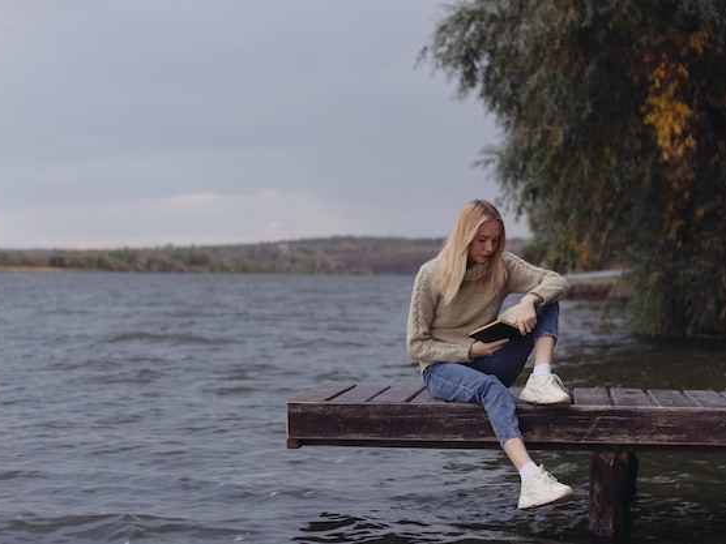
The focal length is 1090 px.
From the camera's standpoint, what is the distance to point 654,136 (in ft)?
55.1

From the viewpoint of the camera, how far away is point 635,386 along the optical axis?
529 inches

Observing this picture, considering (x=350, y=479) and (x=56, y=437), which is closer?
(x=350, y=479)

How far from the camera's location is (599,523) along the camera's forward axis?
6.49m

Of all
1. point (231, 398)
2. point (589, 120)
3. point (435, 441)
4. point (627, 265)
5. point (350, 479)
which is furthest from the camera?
point (627, 265)

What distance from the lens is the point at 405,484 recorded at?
8.26m

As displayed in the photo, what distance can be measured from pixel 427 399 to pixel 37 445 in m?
5.28

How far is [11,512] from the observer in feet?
24.5

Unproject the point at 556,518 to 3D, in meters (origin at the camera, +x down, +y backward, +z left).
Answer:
(1.58, -6.94, -1.24)

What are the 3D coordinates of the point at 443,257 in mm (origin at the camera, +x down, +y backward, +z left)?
(-84, -6364, -470)

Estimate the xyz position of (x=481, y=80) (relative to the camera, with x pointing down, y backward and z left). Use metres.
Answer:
(-3.29, -18.67, -2.03)

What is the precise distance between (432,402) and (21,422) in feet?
23.4

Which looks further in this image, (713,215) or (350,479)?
(713,215)

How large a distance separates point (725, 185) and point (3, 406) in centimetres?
1186

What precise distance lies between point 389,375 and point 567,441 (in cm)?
1164

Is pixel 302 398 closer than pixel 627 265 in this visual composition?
Yes

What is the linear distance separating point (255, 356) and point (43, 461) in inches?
492

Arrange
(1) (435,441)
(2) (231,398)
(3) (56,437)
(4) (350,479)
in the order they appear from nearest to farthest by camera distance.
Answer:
1. (1) (435,441)
2. (4) (350,479)
3. (3) (56,437)
4. (2) (231,398)

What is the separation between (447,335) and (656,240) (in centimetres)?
1390

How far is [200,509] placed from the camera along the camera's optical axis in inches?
296

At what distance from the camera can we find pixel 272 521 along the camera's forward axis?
716 centimetres

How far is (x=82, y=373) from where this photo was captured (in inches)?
712

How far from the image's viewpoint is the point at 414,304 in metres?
6.39
